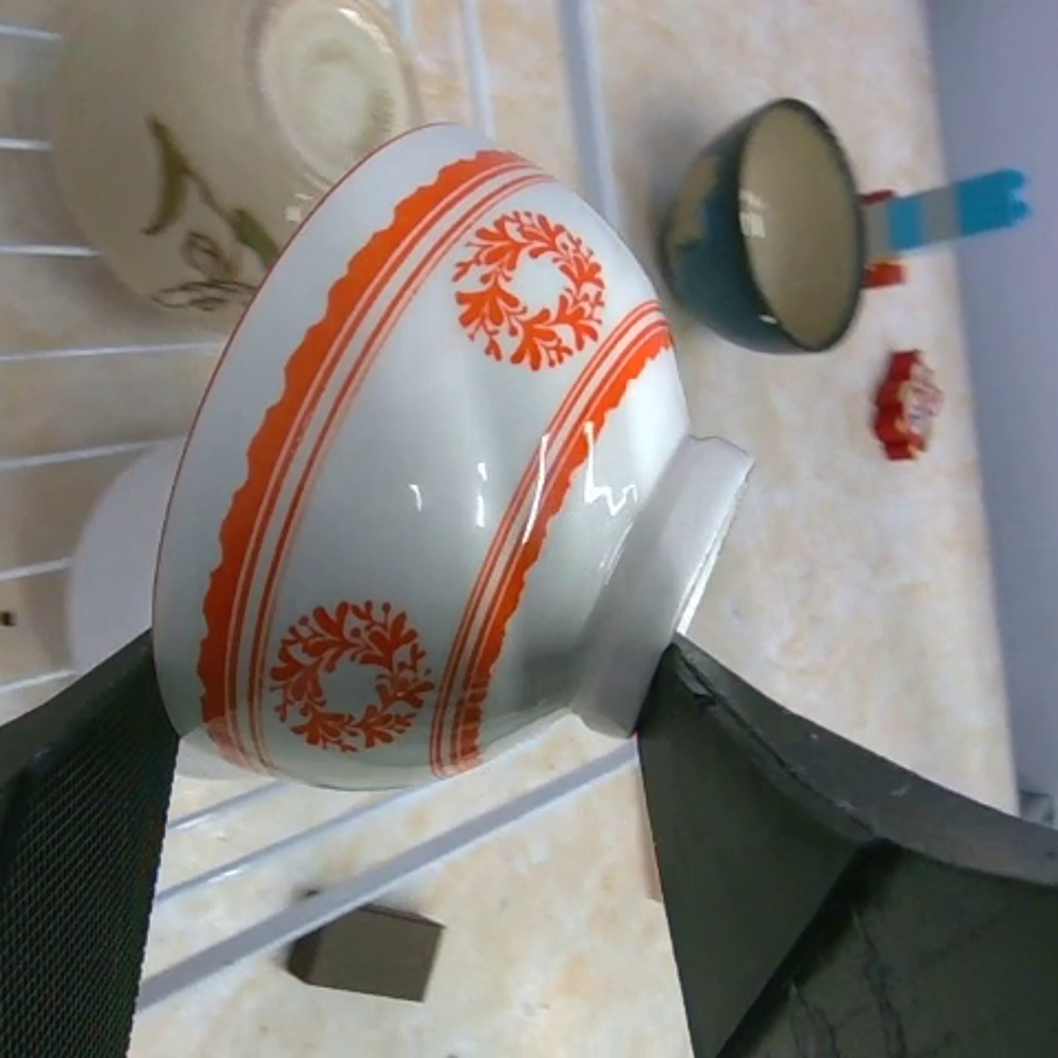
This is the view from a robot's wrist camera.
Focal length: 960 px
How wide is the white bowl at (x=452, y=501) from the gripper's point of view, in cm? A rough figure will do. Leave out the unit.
7
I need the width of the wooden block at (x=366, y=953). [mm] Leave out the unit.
31
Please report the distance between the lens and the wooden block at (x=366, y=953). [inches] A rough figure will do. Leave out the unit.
14
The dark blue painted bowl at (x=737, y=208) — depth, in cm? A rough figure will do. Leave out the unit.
43
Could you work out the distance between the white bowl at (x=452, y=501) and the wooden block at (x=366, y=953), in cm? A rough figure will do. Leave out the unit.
29
